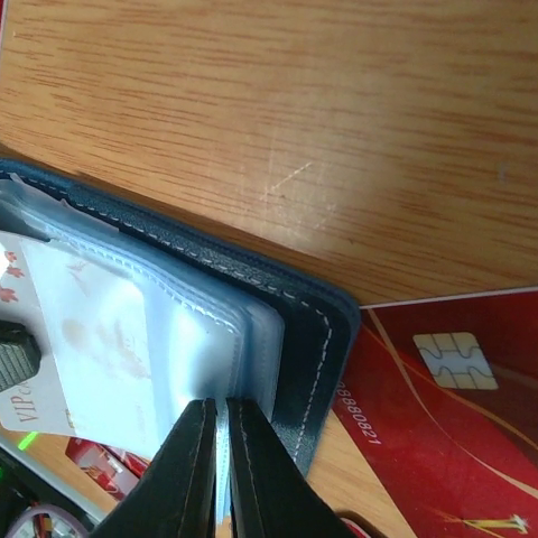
the wallet at 294,322 z-depth ... 74 millimeters
move to the red VIP card at 458,400 in tool frame ... 36 millimeters to the right, 24 millimeters up, 20 millimeters back
the wallet at 294,322 left or right of hand ... right
shift to point the gripper at the card holder at 318,314 ... 15 millimeters to the right, 34 millimeters up
vertical gripper jog to the wallet at 294,322 in wrist frame ... 31 millimeters up
